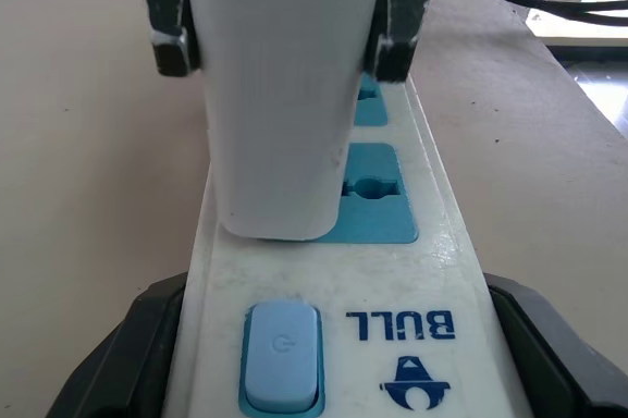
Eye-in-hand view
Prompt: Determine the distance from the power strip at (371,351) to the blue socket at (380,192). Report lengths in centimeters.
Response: 4.4 centimeters

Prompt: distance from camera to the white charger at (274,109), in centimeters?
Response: 6.4 centimeters

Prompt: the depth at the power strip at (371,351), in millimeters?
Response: 74 millimeters

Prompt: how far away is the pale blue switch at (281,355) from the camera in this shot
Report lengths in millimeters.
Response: 70 millimeters

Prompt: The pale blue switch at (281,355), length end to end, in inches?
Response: 0.7 inches

